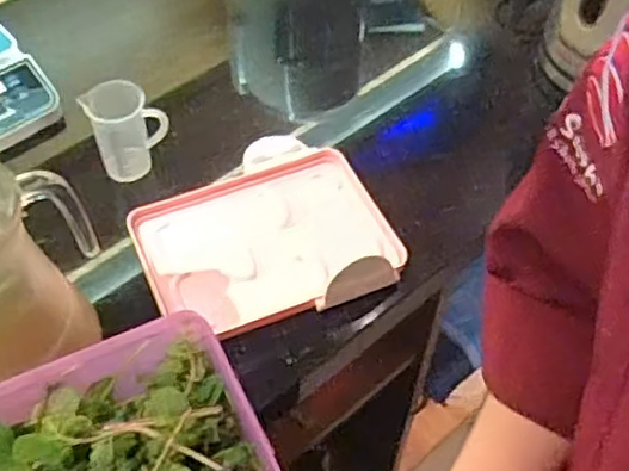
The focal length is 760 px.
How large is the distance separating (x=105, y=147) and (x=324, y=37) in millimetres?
451

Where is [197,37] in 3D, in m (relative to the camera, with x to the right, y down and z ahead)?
(-0.179, -0.299, 1.146)

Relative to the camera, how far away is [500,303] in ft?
1.47

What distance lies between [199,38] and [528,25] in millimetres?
493

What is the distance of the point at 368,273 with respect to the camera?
62.5 centimetres

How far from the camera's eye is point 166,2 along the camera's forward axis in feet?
3.48

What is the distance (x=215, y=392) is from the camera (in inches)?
20.33

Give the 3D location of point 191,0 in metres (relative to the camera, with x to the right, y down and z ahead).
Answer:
(-0.179, -0.337, 1.087)

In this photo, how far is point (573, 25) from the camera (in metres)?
0.76

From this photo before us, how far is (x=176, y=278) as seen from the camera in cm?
65.0

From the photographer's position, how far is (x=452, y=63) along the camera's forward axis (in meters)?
1.30

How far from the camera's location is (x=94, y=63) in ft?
3.47

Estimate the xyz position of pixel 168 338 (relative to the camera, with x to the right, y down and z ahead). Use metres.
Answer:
(-0.103, 0.072, 0.528)

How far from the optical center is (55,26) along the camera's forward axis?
971mm

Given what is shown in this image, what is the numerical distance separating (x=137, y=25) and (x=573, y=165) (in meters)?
0.82

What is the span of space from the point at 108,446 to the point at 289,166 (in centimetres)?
34.7
